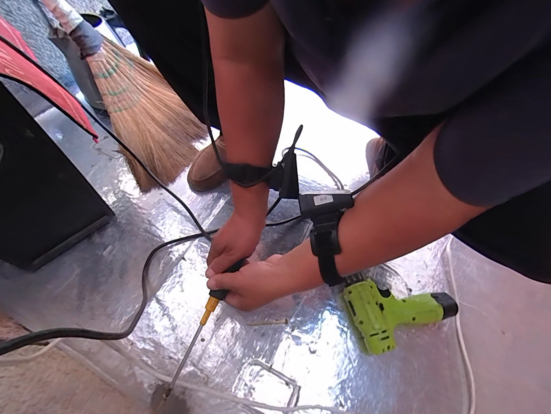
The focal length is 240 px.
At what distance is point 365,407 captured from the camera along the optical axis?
0.396 metres

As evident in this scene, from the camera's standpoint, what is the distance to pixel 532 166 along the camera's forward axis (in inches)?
7.56

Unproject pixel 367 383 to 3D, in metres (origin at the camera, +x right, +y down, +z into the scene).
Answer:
(0.156, 0.299, 0.415)

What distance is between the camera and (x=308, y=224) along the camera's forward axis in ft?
1.877

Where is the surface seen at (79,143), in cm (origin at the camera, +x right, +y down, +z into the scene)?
(-51.7, -16.8, 64.7)

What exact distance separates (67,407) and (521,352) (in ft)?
2.378

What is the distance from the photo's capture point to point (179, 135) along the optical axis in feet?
2.124

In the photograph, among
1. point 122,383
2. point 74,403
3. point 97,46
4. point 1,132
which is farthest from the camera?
point 97,46

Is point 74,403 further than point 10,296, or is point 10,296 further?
point 10,296

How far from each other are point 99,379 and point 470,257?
74.3 centimetres

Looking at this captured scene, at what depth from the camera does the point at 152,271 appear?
48.1 centimetres

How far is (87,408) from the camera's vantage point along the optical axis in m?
0.271

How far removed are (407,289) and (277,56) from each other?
0.500m

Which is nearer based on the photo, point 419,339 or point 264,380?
point 264,380

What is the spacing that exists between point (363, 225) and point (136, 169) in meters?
0.522

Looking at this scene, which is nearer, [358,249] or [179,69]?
[358,249]

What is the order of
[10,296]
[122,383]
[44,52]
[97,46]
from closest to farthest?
[122,383]
[10,296]
[97,46]
[44,52]

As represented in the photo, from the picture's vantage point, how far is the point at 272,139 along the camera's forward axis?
0.361 metres

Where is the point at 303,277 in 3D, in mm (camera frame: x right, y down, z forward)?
(36, 91, 318)

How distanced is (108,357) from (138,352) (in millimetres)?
45

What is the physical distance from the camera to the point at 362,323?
0.430m

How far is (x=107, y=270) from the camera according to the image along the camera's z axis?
472 millimetres

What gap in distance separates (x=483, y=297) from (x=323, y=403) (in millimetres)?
405
